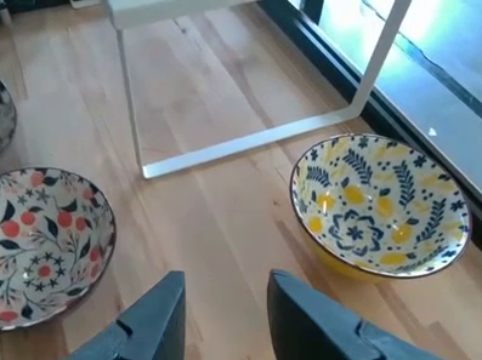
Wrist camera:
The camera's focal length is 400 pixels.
| end effector advance needed to reach the yellow mini bowl seen at (378,216) | 19.6 centimeters |
| the yellow mini bowl seen at (378,216) side-to-side offset relative to the gripper | right: 13.5 centimeters |
